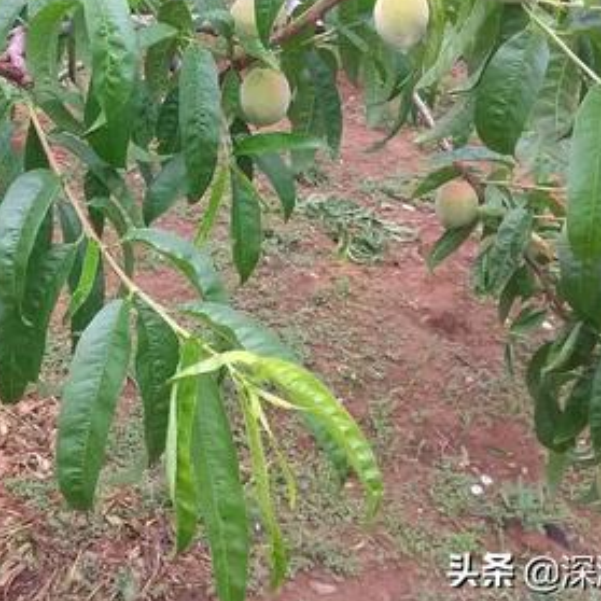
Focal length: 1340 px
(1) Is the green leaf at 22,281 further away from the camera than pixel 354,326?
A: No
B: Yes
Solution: A
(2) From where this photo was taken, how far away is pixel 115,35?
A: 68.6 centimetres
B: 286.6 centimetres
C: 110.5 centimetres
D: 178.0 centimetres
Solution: A
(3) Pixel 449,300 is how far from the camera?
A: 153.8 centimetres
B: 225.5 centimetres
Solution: B
